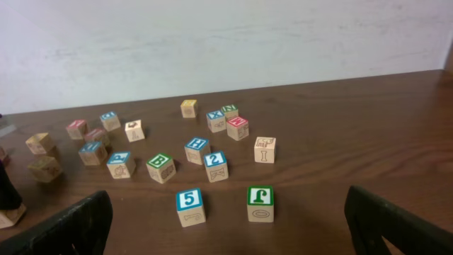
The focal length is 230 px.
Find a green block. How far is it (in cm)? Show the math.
Location: (260, 194)
Endpoints: (248, 195), (272, 195)
Apparent size = 272 - 248 = 24 px
Actual size ≈ 2.9 cm
Depth = focal length × actual size / apparent size = 230 × 2.9 / 24 = 27.8 cm
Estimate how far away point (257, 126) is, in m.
0.458
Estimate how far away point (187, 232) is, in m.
0.272
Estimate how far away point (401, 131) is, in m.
0.395
